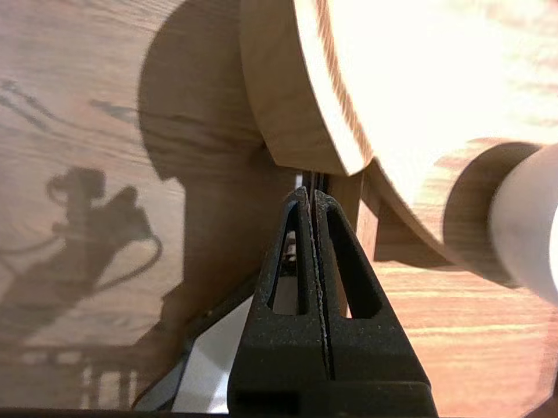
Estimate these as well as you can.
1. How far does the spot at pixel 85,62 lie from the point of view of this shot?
approximately 28.9 in
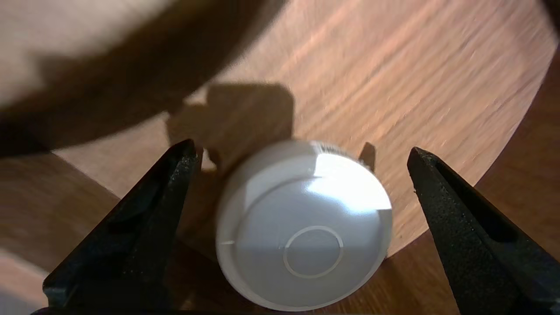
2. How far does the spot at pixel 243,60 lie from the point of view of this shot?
approximately 6.0 in
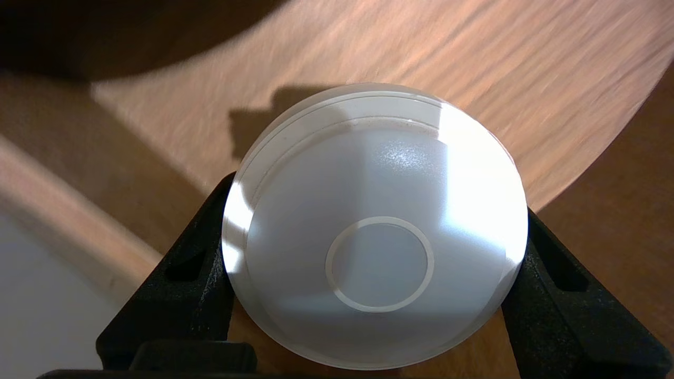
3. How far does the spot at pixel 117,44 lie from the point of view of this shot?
approximately 6.2 in
